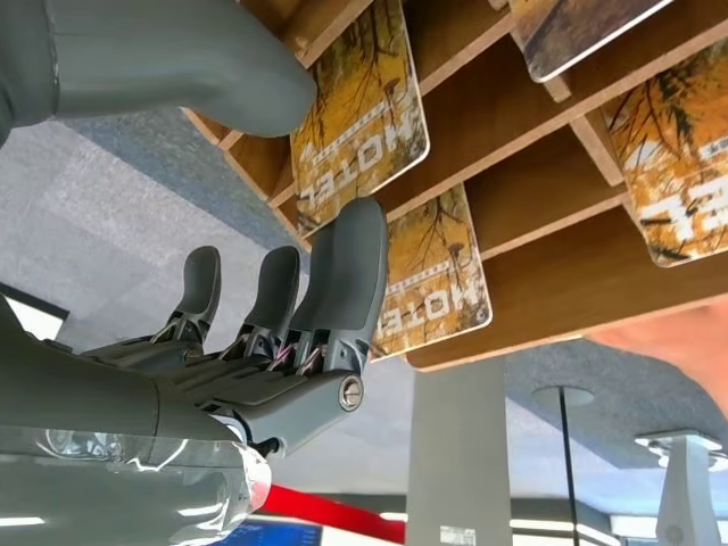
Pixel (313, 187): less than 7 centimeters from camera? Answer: nope
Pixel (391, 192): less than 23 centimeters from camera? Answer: yep
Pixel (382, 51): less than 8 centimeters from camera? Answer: nope
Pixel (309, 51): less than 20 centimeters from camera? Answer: yep
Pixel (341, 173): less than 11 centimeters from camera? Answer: nope
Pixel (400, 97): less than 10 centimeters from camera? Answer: nope
